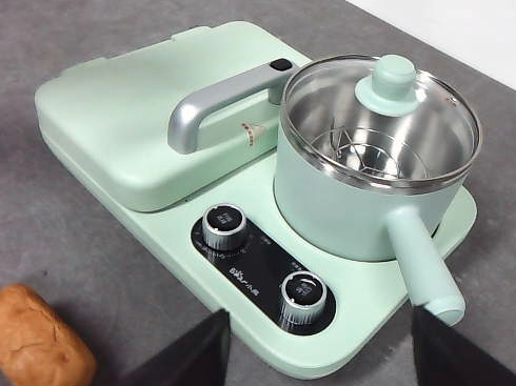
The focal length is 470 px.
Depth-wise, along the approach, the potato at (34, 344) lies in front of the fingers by 148 mm.
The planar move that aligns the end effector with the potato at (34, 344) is 182 mm to the left and 117 mm down.
